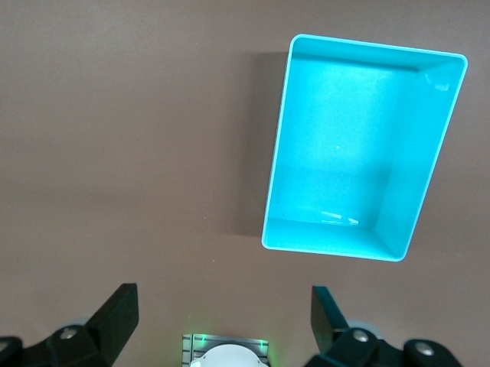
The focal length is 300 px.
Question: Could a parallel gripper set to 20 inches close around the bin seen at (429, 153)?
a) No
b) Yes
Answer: b

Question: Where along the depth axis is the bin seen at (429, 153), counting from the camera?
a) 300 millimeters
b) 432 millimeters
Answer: b

